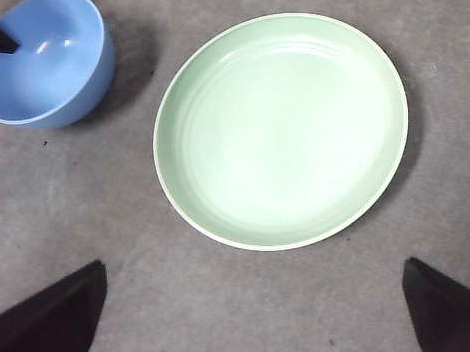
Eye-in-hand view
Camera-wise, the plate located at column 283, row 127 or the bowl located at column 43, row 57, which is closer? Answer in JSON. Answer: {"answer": "plate"}
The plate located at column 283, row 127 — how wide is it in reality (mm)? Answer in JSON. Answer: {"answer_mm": 201}
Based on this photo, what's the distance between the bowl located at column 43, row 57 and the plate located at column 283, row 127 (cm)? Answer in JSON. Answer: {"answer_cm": 26.0}
